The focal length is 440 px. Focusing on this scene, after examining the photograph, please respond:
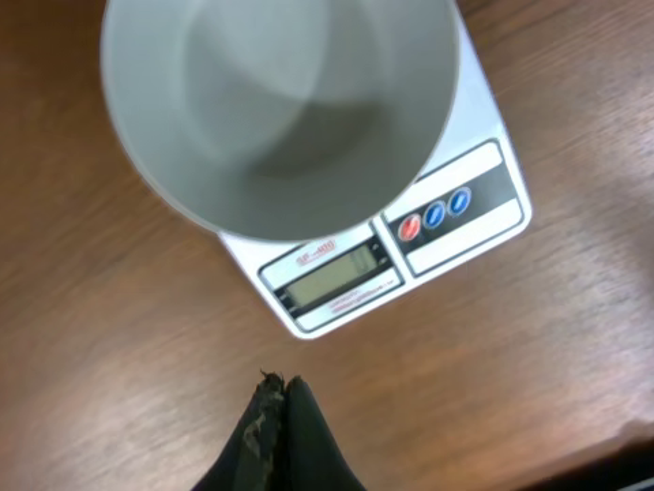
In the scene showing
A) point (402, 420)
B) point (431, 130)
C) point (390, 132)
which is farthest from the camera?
point (402, 420)

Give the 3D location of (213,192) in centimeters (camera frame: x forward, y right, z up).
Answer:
(18.3, -4.8, 2.2)

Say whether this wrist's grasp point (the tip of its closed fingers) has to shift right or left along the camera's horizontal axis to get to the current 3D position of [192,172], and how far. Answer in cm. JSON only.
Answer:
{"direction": "left", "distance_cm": 4.8}

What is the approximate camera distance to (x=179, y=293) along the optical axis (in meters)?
0.270

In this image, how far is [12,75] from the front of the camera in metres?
0.215

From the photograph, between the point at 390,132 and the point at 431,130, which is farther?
the point at 390,132

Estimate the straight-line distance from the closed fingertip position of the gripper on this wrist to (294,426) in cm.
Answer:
2.5

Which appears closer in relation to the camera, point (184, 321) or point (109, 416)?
point (184, 321)

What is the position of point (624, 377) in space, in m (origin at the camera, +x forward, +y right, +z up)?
(0.321, 0.206, -0.091)

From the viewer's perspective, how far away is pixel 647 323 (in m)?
0.305

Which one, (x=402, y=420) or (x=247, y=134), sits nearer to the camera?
(x=247, y=134)

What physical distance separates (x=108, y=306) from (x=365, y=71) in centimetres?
20.7

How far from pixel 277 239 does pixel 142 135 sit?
6.3 centimetres

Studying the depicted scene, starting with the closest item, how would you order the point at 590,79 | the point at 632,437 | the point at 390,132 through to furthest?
1. the point at 390,132
2. the point at 590,79
3. the point at 632,437

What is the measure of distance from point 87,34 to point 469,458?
37.3 cm

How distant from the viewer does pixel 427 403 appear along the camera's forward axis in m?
0.317

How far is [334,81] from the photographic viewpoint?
19.2 centimetres

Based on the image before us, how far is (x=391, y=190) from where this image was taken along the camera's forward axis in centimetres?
16.9

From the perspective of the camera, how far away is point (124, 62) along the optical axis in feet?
0.489

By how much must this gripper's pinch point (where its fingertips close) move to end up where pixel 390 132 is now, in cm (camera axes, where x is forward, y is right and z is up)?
(9.2, 3.4, 8.1)

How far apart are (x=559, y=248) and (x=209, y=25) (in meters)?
0.233

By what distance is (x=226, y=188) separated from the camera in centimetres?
19.2

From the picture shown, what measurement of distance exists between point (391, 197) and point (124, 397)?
0.798ft

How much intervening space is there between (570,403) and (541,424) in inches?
1.01

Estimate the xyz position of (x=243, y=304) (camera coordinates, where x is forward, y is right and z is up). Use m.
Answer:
(0.276, -0.053, -0.037)

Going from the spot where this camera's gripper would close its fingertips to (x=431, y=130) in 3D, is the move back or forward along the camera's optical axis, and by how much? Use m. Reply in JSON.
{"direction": "forward", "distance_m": 0.068}

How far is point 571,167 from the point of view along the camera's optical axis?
259 mm
